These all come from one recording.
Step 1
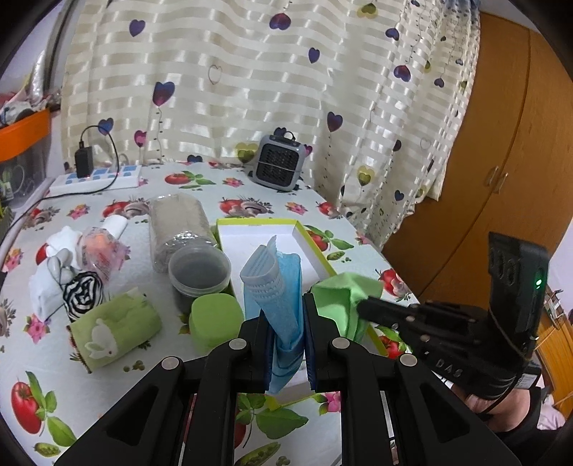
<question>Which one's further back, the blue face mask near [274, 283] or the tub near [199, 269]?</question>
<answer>The tub.</answer>
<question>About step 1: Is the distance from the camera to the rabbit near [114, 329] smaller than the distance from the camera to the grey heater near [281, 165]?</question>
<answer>Yes.</answer>
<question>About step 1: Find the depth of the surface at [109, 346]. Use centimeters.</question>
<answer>14.5 centimeters.</answer>
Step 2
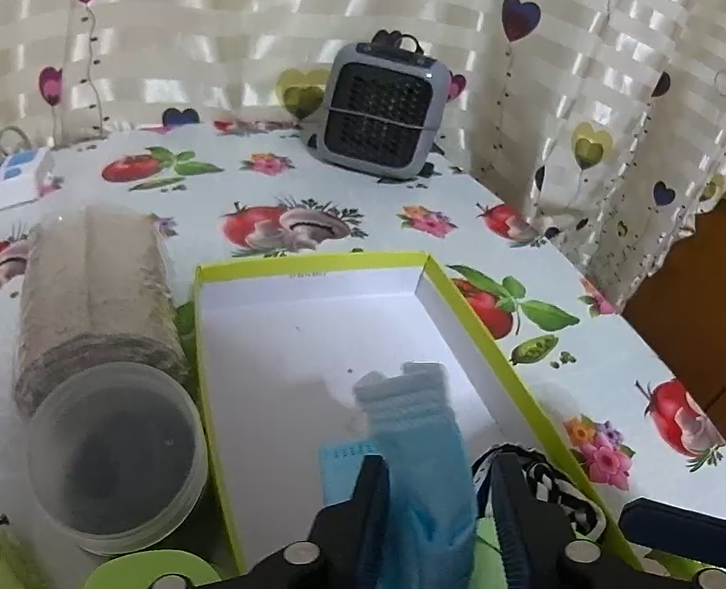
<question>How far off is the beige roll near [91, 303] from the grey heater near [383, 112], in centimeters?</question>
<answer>33.0 centimeters.</answer>
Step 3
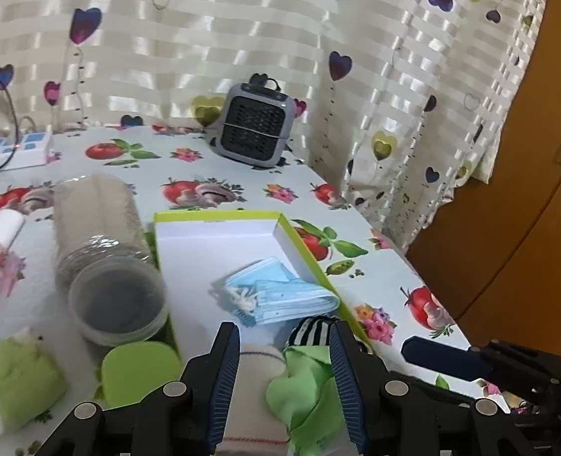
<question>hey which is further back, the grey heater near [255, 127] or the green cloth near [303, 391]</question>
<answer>The grey heater.</answer>
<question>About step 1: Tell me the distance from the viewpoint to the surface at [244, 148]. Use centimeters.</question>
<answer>59.9 centimeters.</answer>
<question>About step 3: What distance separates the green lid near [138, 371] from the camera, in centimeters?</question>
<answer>14.0 centimeters.</answer>
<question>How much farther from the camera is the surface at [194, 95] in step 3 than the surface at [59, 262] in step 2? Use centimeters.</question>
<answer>36.0 centimeters.</answer>
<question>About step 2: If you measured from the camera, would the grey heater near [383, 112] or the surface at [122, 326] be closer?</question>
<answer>The surface at [122, 326].</answer>
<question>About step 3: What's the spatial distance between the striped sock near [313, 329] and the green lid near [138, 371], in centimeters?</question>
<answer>14.6 centimeters.</answer>
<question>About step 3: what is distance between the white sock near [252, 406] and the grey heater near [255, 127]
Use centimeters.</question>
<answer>42.3 centimeters.</answer>
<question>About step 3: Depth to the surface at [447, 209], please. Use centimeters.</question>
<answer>94.6 centimeters.</answer>
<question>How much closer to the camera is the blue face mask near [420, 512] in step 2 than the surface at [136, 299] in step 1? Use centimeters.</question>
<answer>9.2 centimeters.</answer>
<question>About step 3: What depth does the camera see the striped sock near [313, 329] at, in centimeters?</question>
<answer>24.2 centimeters.</answer>
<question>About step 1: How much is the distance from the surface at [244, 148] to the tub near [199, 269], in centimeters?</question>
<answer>48.8 centimeters.</answer>
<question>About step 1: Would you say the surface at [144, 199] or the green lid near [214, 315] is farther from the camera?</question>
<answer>The surface at [144, 199].</answer>
